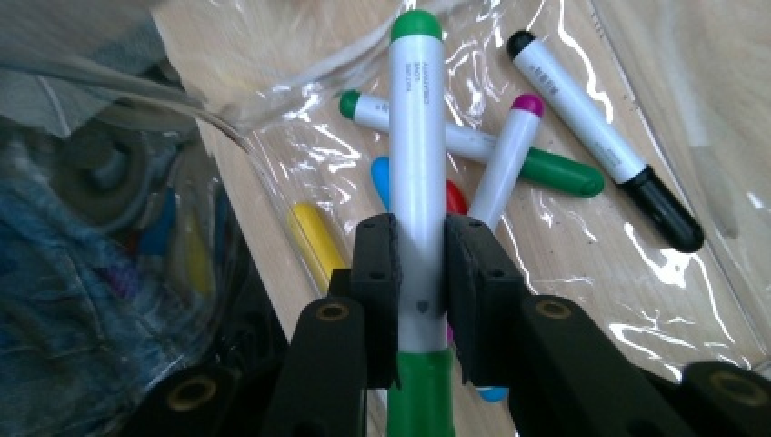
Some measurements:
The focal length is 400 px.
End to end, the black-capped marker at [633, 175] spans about 5.3 inches.
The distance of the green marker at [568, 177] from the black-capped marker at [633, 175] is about 1.2 inches.
